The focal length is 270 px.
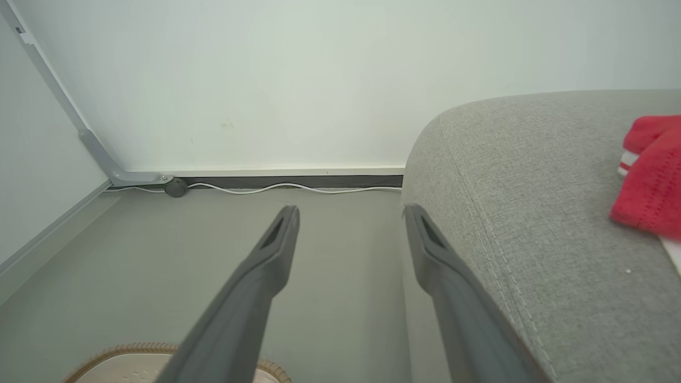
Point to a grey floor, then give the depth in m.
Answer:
(158, 257), 0.628 m

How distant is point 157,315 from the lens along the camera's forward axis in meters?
0.510

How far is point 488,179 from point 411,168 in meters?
0.144

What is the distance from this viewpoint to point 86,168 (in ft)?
2.445

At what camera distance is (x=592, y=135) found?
208 millimetres

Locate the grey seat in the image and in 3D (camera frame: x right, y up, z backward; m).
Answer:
[511, 214], at (0.115, -0.015, -0.178)

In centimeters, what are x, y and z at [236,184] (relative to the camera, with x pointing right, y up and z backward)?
(-31.2, 2.1, -81.3)

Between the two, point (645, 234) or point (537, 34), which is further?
point (537, 34)

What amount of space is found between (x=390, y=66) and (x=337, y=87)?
0.122 m

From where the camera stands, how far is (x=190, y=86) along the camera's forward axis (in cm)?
64.4

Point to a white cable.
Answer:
[287, 184]

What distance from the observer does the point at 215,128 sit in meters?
0.713

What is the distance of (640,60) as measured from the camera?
47.3cm

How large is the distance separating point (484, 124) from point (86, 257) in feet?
2.970

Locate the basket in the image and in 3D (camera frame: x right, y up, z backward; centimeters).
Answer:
(133, 368), at (-25.6, -21.9, -32.2)

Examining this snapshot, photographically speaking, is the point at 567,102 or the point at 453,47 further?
the point at 453,47

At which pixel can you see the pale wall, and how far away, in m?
(299,78), 0.599 m

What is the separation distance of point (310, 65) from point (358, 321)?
517 millimetres

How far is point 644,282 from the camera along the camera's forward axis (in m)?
0.117

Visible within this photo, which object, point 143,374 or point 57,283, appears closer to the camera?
point 143,374

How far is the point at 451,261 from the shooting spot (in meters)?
0.080

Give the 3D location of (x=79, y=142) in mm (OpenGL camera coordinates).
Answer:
(-724, 137, -726)
